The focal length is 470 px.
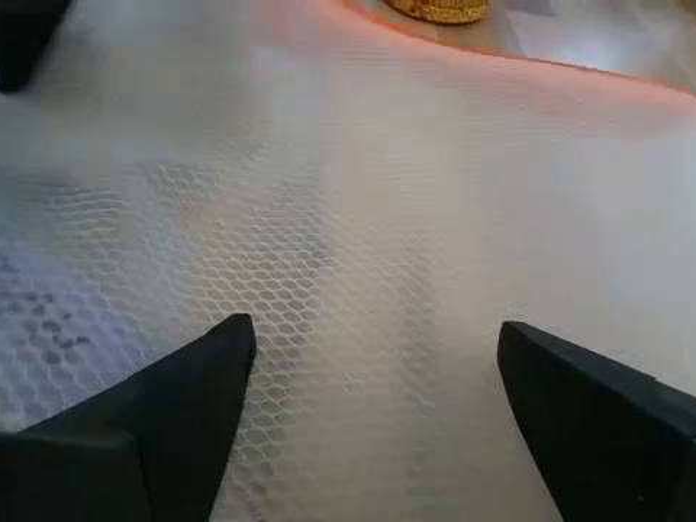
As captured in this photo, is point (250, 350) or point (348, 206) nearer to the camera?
point (250, 350)

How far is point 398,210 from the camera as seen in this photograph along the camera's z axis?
0.510ft

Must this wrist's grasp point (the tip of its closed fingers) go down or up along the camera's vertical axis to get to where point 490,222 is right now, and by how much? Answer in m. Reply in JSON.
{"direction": "up", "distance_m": 0.033}

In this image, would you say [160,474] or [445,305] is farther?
[445,305]

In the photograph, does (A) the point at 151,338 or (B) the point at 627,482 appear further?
(A) the point at 151,338

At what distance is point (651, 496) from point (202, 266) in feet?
0.35

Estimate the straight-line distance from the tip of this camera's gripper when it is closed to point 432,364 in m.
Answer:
0.02

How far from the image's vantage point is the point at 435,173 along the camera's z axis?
0.17 metres

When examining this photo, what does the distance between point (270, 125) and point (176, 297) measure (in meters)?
0.08

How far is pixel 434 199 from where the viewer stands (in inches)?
6.36

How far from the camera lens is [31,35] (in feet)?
0.49

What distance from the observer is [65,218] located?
130 millimetres

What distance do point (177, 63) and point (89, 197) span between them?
0.08m

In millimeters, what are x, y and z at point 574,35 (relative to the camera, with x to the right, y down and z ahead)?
(124, -123, 262)

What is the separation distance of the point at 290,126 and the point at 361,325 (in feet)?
0.28

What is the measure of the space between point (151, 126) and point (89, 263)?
0.06 metres

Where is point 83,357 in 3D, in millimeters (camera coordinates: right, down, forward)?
(-62, 23, 106)

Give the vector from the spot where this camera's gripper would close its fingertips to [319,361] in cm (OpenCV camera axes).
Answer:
(-1.1, 0.5, 0.6)

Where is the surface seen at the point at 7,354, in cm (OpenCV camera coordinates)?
(-7.9, 2.2, 10.3)

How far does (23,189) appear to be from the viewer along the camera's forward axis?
0.13 m

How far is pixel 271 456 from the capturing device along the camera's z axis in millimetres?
100

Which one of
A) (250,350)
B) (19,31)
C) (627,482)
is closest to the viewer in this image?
(627,482)

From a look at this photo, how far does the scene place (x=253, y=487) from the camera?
96 mm

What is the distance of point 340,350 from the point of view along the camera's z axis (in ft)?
0.39

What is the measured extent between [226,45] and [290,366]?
0.15 m

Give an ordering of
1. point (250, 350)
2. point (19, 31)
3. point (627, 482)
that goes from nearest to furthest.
point (627, 482) → point (250, 350) → point (19, 31)

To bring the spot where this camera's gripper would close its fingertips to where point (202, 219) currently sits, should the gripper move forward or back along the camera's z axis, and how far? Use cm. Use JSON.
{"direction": "forward", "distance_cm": 2.9}
